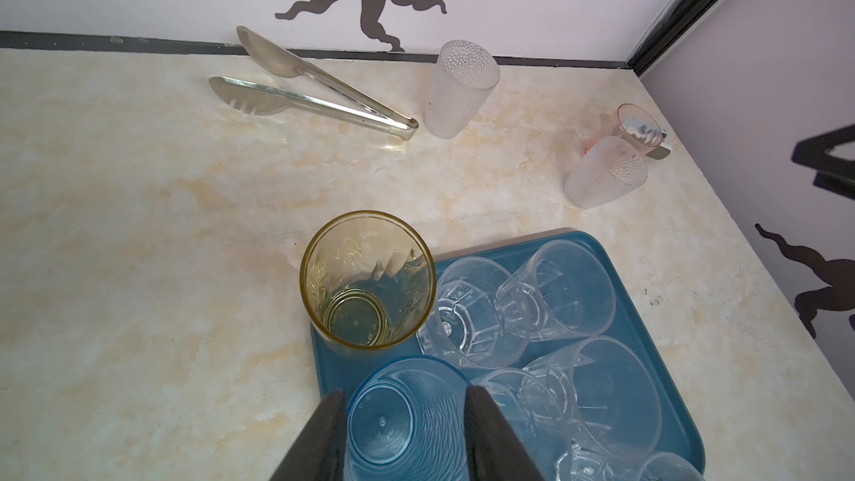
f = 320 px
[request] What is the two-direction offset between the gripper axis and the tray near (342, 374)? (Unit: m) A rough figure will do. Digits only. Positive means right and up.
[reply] (-0.05, -0.15)
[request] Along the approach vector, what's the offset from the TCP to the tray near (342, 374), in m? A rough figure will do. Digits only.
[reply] 0.14
